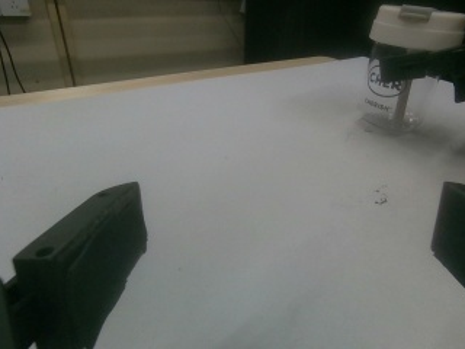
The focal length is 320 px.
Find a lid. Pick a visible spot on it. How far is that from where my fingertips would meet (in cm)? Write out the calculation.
Where the fingertips would meet: at (284, 192), depth ≈ 11.2 cm
Lid: at (410, 26), depth ≈ 27.3 cm
Ahead = object depth - fingertip depth = 27.3 - 11.2 = 16.1 cm
Right of the fingertips ≈ 12.6 cm
Down from the fingertips ≈ -13.5 cm
Distance = sqrt(ahead^2 + right^2 + down^2) = sqrt(16.1^2 + 12.6^2 + (-13.5)^2) = 24.5 cm
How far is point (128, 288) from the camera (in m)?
0.16
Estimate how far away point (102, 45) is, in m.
1.32
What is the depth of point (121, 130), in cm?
29.1
